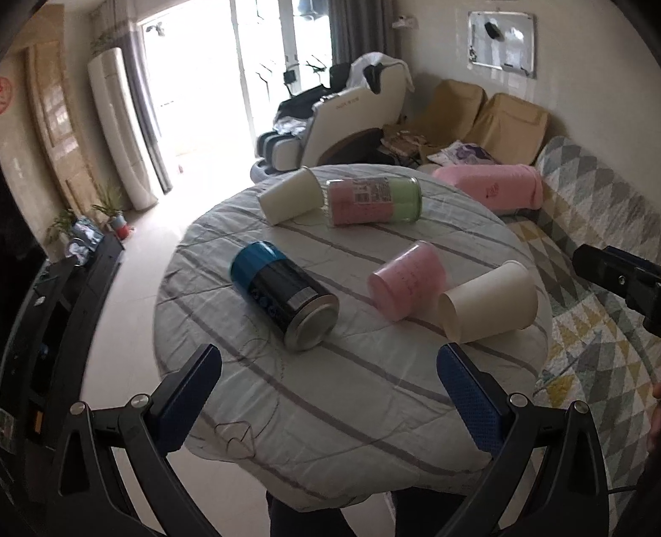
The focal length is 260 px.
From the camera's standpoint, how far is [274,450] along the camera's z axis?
6.75 inches

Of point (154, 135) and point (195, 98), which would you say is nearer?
point (154, 135)

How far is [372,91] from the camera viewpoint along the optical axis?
5.106 feet

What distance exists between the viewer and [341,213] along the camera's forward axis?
0.35 meters

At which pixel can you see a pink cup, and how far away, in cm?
(408, 286), 23.1 cm

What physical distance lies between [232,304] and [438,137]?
1985 mm

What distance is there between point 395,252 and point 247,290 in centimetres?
19.3

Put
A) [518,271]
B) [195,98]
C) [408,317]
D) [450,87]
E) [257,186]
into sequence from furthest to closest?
1. [195,98]
2. [450,87]
3. [257,186]
4. [408,317]
5. [518,271]

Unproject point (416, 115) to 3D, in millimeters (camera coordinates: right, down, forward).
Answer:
(860, -1534, 2180)

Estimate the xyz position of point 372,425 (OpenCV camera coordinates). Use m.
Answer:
(0.035, 0.128, 0.183)

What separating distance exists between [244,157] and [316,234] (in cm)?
269.1

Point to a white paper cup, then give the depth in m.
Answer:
[489,301], 0.197 m

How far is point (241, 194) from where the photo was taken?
474 mm

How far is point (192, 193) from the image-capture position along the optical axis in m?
2.12

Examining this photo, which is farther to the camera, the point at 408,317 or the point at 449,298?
the point at 408,317

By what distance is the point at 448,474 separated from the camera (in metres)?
0.15

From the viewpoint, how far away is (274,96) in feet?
7.44

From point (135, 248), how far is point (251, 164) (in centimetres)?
140.1

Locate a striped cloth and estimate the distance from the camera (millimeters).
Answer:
(354,398), 203 millimeters

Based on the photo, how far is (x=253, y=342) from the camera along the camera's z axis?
24.7cm
